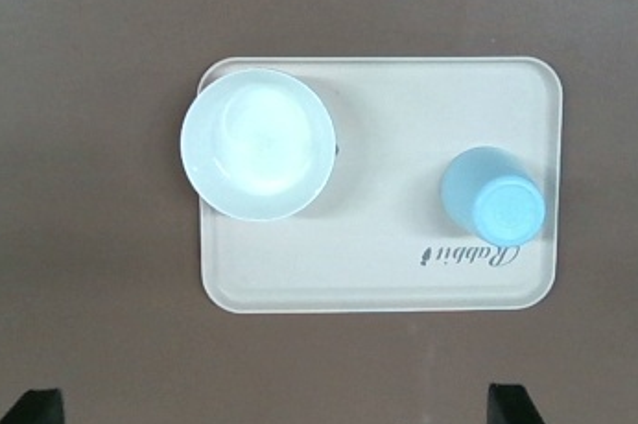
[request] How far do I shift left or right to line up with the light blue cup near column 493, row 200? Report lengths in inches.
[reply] 5 in to the right
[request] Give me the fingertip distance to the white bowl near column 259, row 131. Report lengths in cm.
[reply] 42 cm
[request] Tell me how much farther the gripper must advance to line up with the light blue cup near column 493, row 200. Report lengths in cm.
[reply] 36 cm
